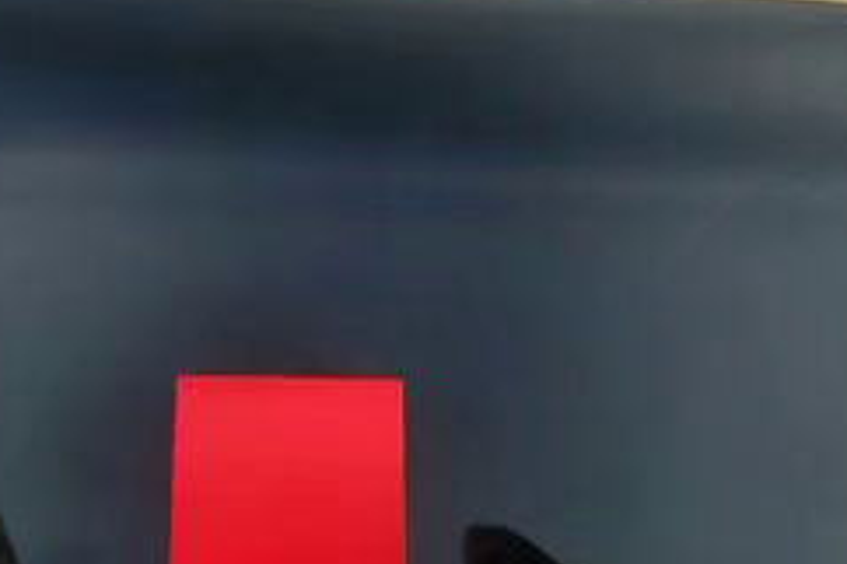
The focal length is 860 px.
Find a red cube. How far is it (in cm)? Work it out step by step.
Pixel: (292, 499)
Edge pixels: (173, 499), (404, 499)
Size in the image = 404 - 173 = 231 px
Actual size ≈ 2.9 cm
Distance from the camera = focal length × actual size / size in the image = 860 × 2.9 / 231 = 10.8 cm
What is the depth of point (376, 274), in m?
0.150
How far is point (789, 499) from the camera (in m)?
0.153
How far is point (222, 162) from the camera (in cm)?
15.0
